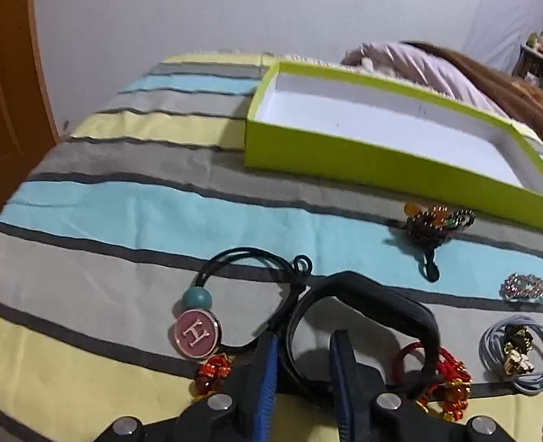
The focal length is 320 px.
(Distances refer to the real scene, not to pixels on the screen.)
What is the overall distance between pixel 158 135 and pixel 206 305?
6.18 inches

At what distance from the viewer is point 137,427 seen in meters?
0.062

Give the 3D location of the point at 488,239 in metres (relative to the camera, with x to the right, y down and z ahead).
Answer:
(0.149, 0.009, 0.180)

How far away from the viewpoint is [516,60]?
157.7 cm

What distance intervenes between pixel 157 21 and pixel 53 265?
114.1cm

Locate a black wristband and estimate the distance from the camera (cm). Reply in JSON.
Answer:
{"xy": [374, 307], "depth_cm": 11.8}

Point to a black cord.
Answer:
[197,333]

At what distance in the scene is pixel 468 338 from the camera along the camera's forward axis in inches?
5.05

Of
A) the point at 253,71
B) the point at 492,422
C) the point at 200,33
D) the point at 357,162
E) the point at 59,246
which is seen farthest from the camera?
the point at 200,33

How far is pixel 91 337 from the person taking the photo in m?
0.117

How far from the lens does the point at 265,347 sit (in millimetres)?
102

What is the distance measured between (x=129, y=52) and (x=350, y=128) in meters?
1.093

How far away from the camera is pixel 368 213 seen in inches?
7.31

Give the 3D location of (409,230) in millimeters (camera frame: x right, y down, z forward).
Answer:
(80, 4, 171)

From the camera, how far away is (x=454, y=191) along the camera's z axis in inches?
7.51

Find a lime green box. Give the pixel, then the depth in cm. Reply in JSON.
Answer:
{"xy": [389, 153], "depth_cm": 18.0}

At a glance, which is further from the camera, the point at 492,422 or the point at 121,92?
the point at 121,92

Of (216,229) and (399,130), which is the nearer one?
(216,229)

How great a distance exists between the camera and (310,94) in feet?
1.000

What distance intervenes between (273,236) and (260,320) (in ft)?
0.160
